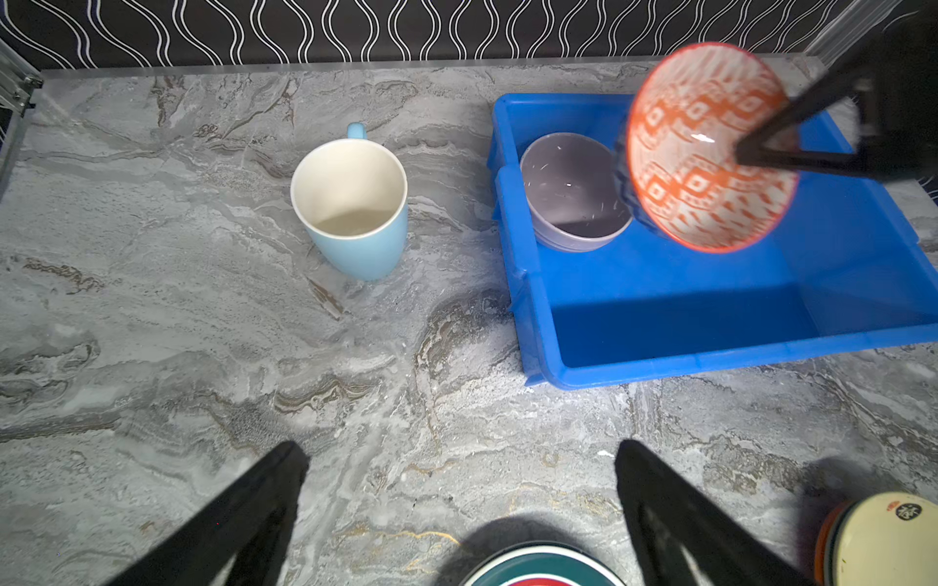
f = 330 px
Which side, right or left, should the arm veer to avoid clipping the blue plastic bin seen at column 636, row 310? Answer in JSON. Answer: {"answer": "left"}
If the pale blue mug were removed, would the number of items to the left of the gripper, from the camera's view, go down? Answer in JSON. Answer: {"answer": "yes"}
